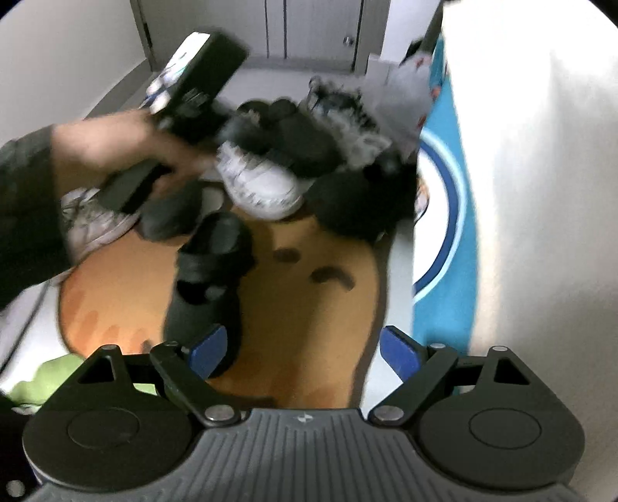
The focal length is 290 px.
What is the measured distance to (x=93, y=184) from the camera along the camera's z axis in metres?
0.163

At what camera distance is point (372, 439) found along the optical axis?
0.160 ft

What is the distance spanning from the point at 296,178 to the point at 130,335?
0.381m

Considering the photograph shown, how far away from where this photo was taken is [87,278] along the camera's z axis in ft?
1.357

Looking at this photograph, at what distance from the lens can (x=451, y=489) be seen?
1.30 inches

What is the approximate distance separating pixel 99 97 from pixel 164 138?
773 millimetres

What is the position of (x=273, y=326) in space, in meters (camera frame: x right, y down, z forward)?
(-0.048, 0.090, 0.395)

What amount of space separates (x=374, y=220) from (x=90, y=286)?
503 mm

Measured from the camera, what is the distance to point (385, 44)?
582 millimetres

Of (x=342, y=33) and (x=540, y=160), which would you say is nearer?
(x=540, y=160)

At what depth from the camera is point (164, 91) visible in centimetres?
13.9

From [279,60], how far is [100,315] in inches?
31.37

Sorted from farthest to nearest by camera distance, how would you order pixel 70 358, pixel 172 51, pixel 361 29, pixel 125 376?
pixel 172 51 → pixel 361 29 → pixel 70 358 → pixel 125 376

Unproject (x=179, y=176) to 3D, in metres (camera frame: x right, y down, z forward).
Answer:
(-0.095, -0.064, 0.192)

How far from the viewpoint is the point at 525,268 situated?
11.0 cm

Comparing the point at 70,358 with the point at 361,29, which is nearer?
the point at 70,358

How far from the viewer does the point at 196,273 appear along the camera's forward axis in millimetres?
349
